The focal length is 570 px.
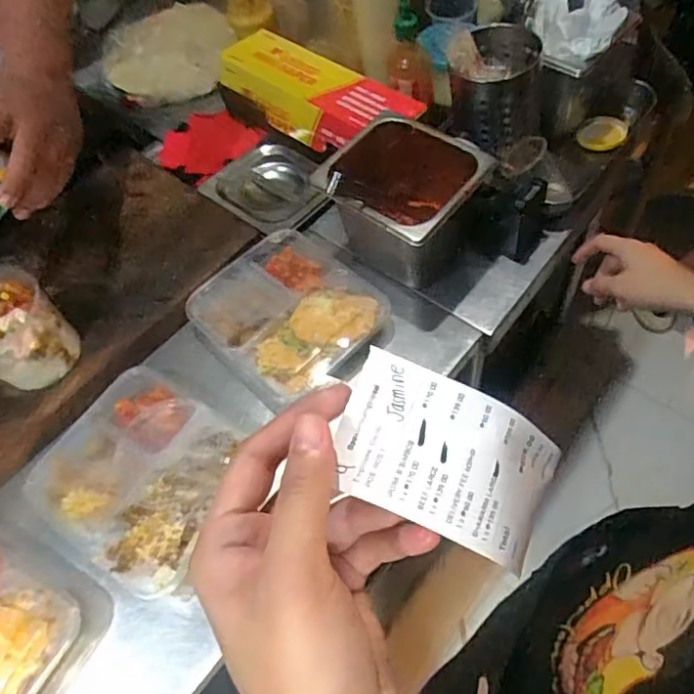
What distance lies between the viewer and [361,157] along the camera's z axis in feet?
2.310

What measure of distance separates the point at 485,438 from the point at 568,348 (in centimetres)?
134.8

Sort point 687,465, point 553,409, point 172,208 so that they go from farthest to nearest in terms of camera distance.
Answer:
1. point 553,409
2. point 687,465
3. point 172,208

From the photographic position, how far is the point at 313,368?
2.186 feet

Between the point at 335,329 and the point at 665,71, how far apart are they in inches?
26.72

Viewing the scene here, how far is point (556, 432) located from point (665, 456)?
276mm

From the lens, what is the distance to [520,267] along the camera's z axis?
0.748m

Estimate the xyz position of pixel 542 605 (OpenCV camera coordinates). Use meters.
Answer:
(0.161, 0.212, 0.467)

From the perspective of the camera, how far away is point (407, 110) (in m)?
0.793

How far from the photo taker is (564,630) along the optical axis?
358 mm

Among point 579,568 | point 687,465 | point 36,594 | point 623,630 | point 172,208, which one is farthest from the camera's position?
point 687,465

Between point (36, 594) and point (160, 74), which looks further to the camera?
point (160, 74)

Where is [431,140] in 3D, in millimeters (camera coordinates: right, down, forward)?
(105, -254, 688)

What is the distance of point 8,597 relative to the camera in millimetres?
592

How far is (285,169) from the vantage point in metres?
0.870

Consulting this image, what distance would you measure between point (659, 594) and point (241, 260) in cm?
59.4

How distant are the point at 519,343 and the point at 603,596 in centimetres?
117.1

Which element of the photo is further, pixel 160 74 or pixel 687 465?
pixel 687 465

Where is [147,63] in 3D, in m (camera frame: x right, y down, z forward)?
(-0.346, -0.497, 1.015)

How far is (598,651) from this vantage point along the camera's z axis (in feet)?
0.993

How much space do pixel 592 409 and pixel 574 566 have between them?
43.89 inches

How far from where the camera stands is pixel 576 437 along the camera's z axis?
1.538 metres
